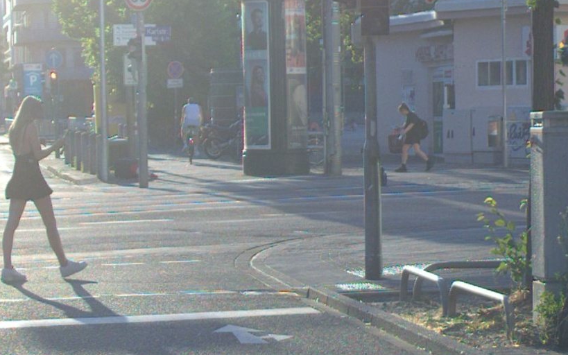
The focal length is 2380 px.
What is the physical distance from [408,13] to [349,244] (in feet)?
136

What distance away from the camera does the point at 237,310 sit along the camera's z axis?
63.6ft

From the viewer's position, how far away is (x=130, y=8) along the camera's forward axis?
2344 inches

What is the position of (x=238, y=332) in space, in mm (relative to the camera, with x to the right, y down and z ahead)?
(-328, 1127, 17408)

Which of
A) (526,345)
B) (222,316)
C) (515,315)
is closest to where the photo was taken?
(526,345)

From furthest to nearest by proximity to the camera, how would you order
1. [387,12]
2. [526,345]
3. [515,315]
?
1. [387,12]
2. [515,315]
3. [526,345]

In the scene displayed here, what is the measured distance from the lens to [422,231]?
1204 inches

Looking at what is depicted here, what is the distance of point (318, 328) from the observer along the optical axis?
17747mm

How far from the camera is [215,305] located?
19.9 meters

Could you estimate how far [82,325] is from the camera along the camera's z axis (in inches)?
701

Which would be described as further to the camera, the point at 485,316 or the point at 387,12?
the point at 387,12

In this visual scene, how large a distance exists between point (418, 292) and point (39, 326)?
151 inches

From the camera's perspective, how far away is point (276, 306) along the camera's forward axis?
19807 mm

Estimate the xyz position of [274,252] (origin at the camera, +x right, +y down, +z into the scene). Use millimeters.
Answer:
(-110, 837, 26946)

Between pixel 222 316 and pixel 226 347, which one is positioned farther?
pixel 222 316

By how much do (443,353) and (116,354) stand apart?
2.19 meters

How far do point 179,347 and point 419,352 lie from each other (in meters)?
1.65

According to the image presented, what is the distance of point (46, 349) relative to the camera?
52.8 ft

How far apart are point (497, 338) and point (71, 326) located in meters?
3.39

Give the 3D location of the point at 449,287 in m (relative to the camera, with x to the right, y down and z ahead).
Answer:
(1.43, 0.94, 20.50)

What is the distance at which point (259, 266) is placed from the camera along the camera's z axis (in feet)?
81.3

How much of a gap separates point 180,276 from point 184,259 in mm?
2314
